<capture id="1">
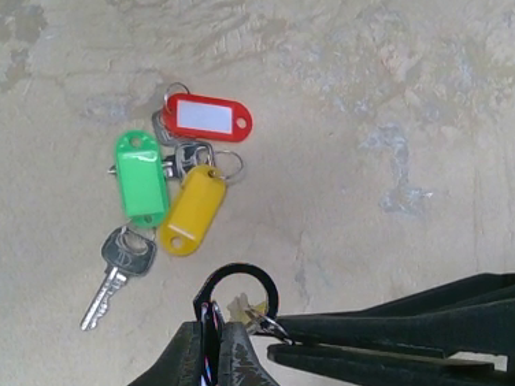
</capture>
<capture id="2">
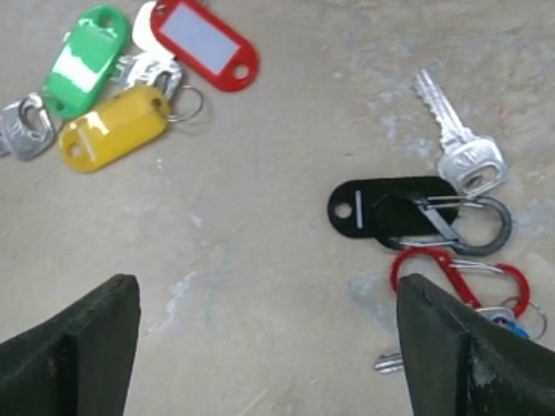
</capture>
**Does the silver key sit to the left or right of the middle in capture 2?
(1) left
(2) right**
(1)

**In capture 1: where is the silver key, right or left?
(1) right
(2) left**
(2)

